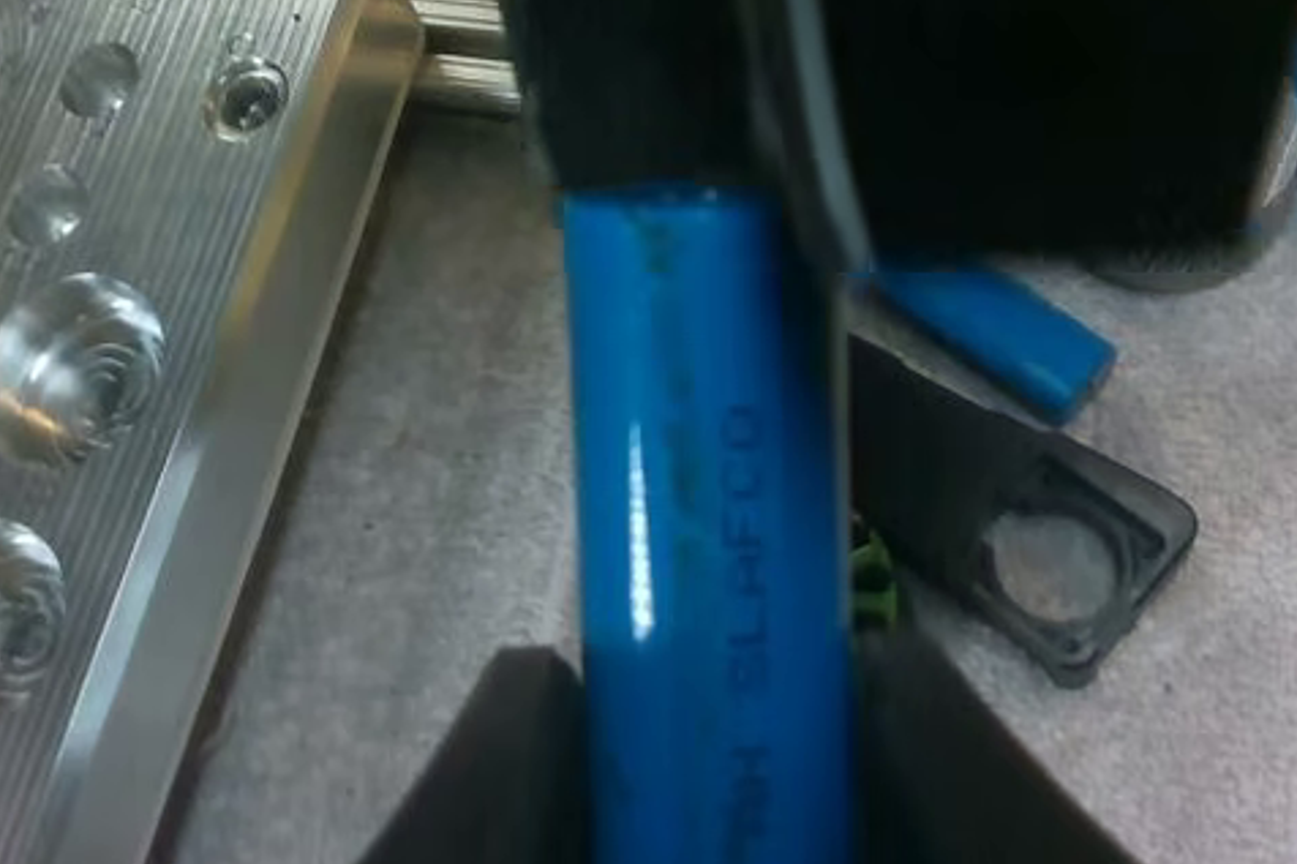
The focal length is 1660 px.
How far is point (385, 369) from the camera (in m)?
0.367
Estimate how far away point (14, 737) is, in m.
0.300
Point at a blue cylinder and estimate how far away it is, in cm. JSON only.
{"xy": [712, 489], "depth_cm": 7.9}
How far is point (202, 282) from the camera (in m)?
0.325
